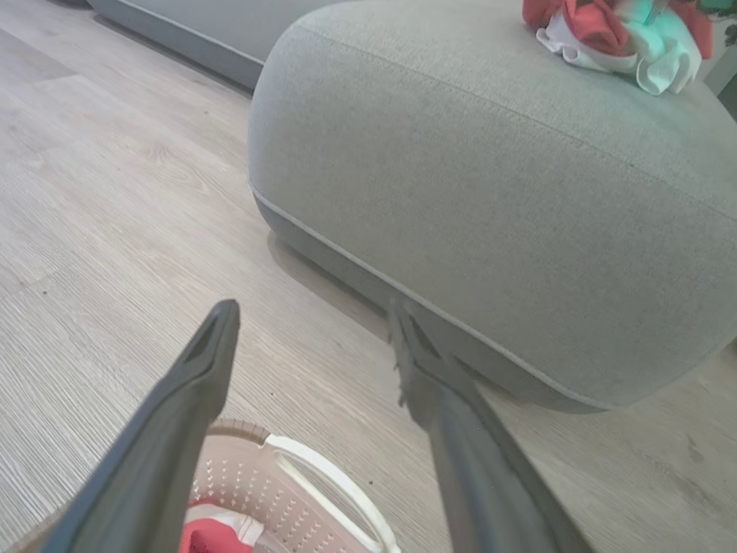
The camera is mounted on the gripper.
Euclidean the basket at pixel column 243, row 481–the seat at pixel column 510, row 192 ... 35 cm
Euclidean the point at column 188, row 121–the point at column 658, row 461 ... 110 cm
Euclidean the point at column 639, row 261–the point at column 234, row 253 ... 53 cm
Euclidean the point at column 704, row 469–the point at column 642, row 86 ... 56 cm
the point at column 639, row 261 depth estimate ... 35 cm
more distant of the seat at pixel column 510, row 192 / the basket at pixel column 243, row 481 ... the seat
